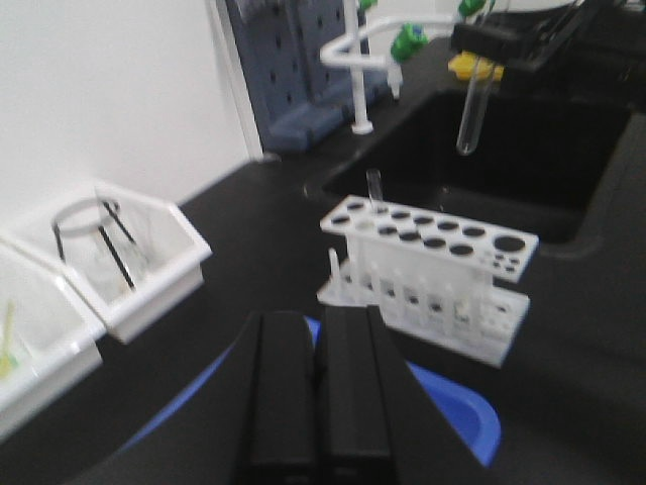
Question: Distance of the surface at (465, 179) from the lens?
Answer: about 46 inches

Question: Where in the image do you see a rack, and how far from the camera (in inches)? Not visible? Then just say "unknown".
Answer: (434, 273), 20 inches

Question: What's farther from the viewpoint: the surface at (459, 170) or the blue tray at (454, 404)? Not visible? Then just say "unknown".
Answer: the surface at (459, 170)

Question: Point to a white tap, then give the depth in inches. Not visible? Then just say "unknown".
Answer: (363, 61), 32 inches

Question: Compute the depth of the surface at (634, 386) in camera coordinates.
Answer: about 18 inches

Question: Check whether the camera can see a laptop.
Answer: nope

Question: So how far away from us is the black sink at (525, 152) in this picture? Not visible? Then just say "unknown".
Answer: about 42 inches

